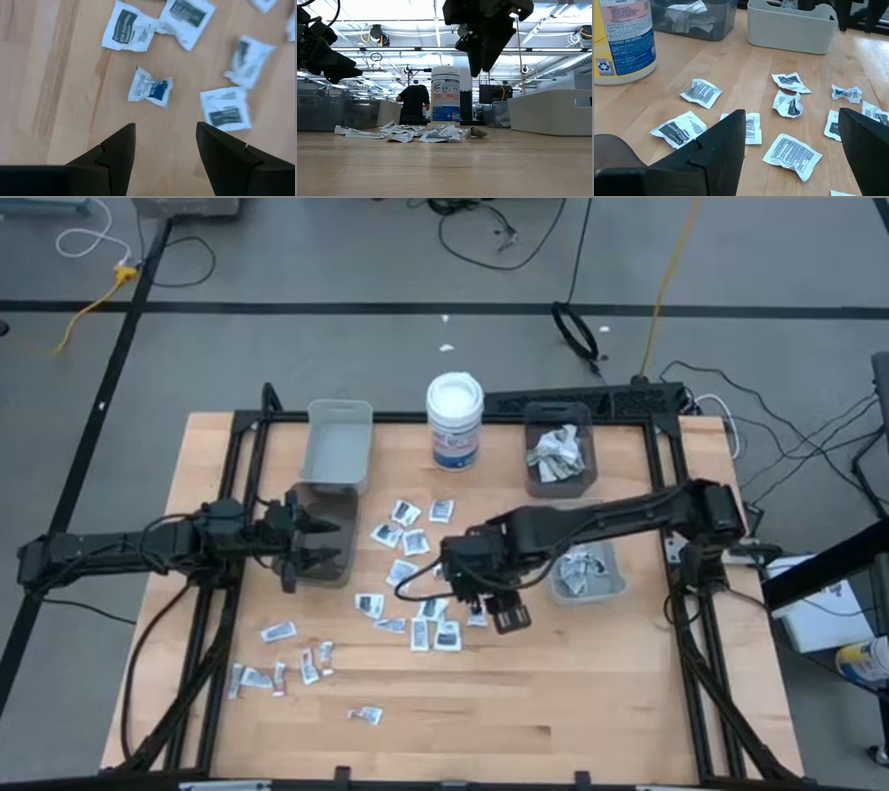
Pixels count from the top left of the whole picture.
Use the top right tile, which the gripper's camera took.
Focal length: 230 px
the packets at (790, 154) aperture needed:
2.1 in
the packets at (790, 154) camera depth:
10.3 in
